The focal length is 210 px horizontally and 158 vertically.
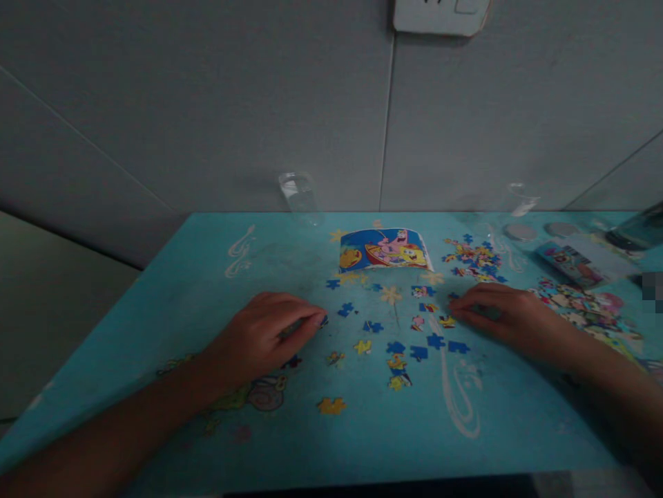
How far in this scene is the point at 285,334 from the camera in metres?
0.226

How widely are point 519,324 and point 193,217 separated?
22.13 inches

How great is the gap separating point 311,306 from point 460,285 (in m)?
0.221

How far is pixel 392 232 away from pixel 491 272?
180 mm

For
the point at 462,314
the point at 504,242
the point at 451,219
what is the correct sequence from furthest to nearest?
the point at 451,219 → the point at 504,242 → the point at 462,314

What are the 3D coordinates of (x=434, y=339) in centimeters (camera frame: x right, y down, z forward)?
(12.9, 15.1, 24.9)

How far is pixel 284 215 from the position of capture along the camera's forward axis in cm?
46.0

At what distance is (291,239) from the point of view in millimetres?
402

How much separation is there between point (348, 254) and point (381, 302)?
0.109 metres

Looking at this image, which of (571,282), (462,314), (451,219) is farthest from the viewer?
(451,219)

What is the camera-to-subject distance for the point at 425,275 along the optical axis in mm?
315

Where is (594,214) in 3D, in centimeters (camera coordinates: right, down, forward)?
(57.2, -10.1, 36.8)

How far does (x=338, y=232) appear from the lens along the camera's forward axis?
0.400 meters

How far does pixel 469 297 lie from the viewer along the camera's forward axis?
234 mm

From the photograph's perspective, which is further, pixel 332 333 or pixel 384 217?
pixel 384 217

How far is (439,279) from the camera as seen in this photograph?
30.6cm

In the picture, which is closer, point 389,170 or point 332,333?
point 332,333

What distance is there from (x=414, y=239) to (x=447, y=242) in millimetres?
65

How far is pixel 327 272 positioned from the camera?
34.2cm

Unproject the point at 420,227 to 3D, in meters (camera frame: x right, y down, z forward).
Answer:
(0.171, -0.055, 0.389)

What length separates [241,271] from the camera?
0.365m

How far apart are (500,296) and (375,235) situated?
0.693 ft

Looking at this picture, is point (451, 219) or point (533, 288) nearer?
point (533, 288)
